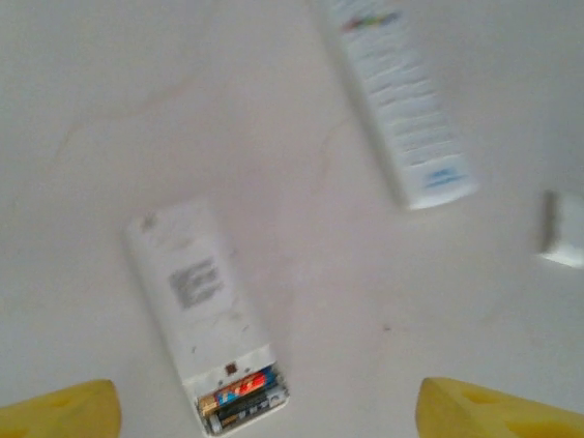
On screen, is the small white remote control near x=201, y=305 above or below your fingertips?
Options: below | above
above
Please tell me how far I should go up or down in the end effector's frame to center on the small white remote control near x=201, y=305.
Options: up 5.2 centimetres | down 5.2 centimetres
down 5.2 centimetres
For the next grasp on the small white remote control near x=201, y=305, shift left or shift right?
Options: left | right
left
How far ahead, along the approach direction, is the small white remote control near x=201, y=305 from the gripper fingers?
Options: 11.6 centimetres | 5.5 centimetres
11.6 centimetres
